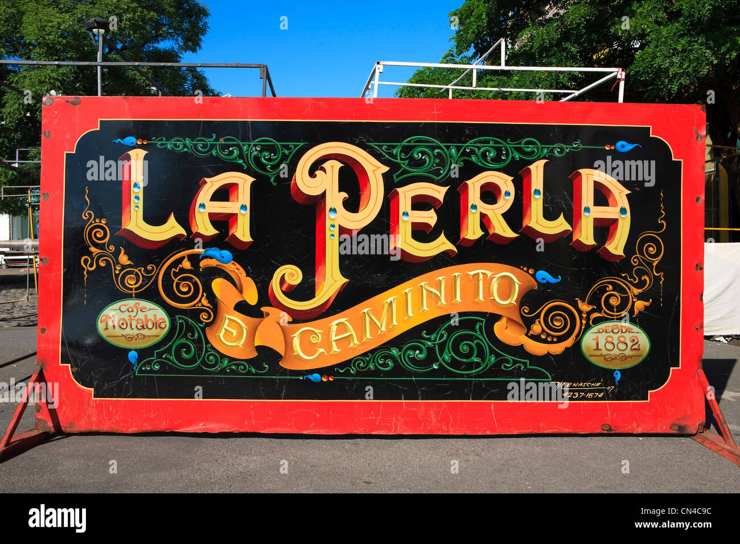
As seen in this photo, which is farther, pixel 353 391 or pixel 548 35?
pixel 548 35

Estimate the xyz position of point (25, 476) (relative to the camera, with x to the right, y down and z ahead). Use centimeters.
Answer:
(-259, 154, 411)

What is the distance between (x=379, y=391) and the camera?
4.87 metres

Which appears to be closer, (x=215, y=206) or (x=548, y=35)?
(x=215, y=206)

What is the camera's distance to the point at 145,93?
19641mm

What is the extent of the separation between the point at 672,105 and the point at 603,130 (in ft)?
2.36

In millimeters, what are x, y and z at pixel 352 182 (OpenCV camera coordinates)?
(-161, -807, 4910)

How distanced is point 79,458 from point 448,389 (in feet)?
10.3

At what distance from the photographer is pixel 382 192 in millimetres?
4887

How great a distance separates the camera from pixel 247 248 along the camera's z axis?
16.1 feet

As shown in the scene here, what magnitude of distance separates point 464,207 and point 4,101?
18817 mm

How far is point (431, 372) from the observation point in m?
4.88

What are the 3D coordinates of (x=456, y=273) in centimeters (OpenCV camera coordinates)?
(78, 2, 492)

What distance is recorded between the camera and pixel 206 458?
4.46 m

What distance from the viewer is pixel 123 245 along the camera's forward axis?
16.1 feet

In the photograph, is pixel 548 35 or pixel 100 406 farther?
pixel 548 35

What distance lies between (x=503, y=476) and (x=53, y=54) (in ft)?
63.6

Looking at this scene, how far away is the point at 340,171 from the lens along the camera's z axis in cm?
490

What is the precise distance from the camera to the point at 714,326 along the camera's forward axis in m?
10.2

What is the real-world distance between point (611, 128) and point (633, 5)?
8295 millimetres
